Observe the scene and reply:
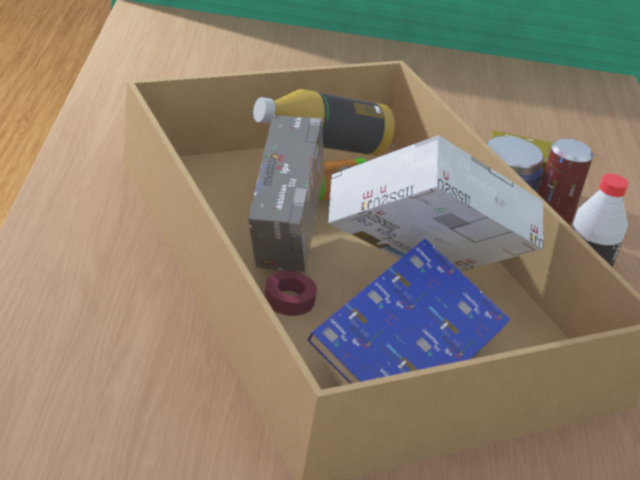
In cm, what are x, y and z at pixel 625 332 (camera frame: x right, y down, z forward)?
(30.8, 9.3, 111.9)

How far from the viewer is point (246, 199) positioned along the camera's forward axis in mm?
1437

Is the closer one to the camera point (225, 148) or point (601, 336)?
point (601, 336)

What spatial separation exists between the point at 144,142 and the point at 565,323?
1.817ft

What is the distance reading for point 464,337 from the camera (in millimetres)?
1180

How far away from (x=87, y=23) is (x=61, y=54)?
9.78 inches

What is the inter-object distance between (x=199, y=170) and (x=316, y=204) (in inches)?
8.03

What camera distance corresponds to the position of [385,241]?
1264mm

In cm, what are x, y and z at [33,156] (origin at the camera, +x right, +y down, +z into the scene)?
(-75.8, -22.1, 293.7)

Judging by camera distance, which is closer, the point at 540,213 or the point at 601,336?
the point at 601,336

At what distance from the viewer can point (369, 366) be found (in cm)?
113.0

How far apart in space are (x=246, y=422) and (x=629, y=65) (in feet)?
3.696

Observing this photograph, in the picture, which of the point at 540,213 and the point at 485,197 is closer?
the point at 485,197

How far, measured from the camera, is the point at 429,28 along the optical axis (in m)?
1.902

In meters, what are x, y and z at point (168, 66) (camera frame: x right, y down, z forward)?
(-0.235, -0.269, 1.719)

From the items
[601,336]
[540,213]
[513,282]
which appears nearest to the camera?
[601,336]

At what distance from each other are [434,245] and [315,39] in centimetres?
71.5

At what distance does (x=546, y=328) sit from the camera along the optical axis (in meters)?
1.300

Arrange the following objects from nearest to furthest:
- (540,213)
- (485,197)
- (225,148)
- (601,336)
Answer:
(601,336)
(485,197)
(540,213)
(225,148)

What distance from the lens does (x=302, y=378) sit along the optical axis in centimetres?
100.4

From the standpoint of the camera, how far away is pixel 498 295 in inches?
52.79

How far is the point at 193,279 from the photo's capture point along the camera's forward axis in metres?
1.263

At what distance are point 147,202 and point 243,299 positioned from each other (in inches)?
12.89
